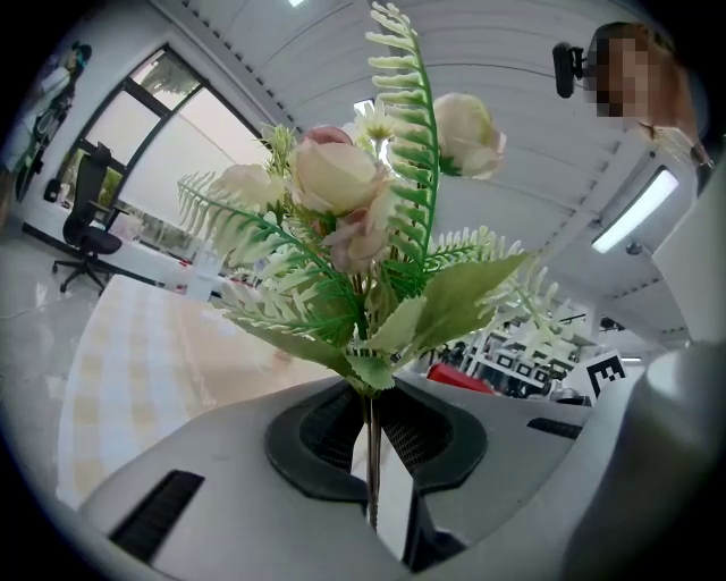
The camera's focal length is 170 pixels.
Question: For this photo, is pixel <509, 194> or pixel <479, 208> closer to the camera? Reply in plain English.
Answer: Pixel <509, 194> is closest.

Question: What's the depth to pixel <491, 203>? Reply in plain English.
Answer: The camera is 1.8 metres from pixel <491, 203>.

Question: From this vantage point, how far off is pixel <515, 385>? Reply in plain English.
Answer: Close to 1.8 metres.

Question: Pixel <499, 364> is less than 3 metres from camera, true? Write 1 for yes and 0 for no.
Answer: 1

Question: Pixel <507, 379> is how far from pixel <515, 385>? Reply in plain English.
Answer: 0.2 metres or so.

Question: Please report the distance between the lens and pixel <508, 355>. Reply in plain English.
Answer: Close to 1.9 metres.

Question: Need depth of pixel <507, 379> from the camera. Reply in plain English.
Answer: The depth is 1.8 metres.

